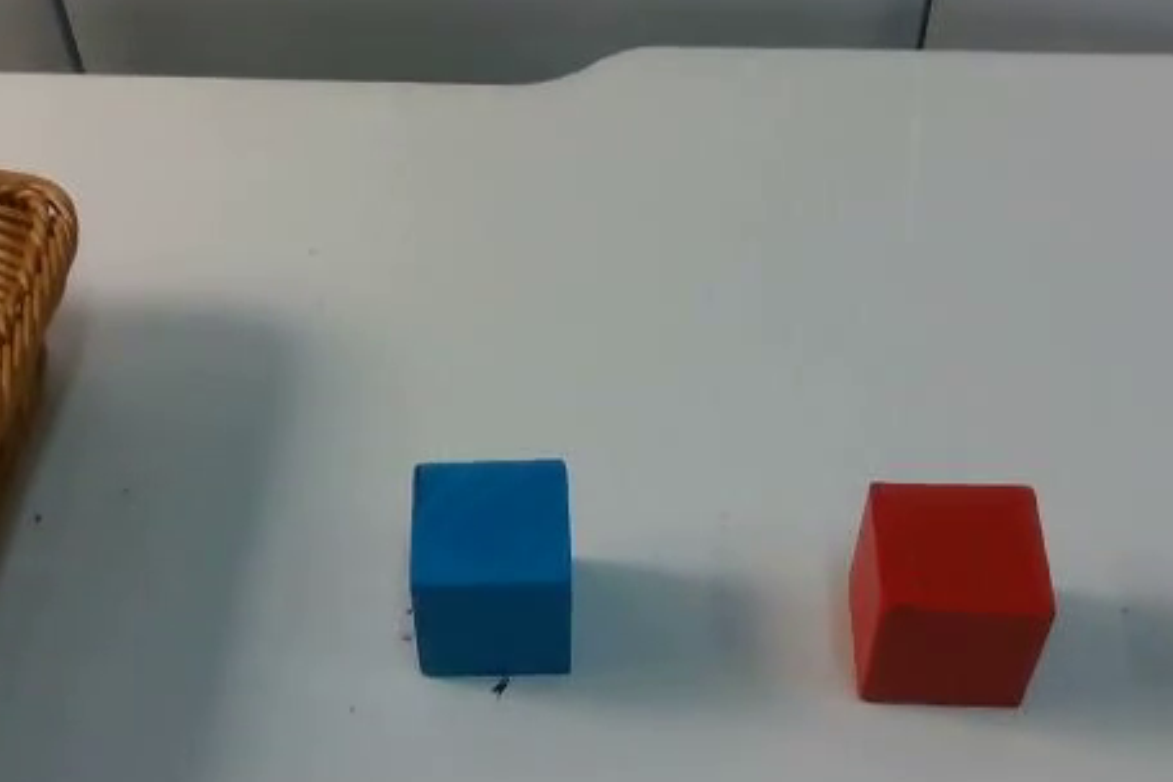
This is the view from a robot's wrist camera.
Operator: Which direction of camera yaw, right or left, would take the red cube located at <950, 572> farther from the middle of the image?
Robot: left
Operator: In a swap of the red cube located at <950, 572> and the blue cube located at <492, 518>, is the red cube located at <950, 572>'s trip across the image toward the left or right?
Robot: left
